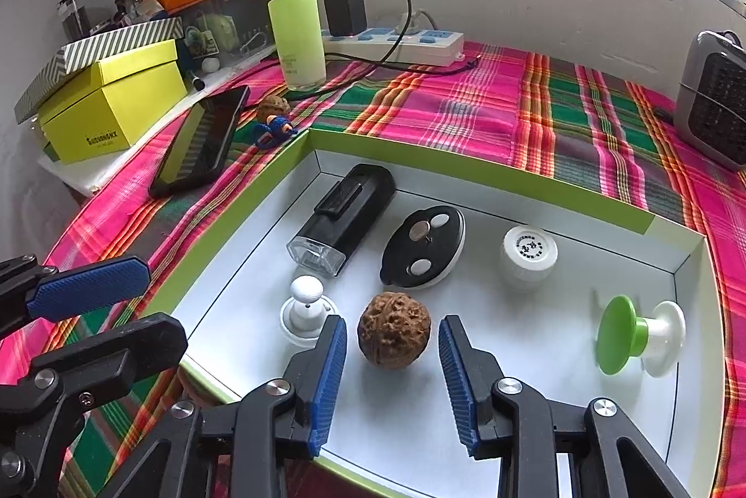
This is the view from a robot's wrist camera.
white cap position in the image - (529, 251)
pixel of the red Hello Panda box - Not in this picture.
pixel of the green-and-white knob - (635, 333)
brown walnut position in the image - (393, 336)
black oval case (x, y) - (425, 248)
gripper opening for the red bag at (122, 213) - Not in view.
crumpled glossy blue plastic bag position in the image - No crumpled glossy blue plastic bag visible.
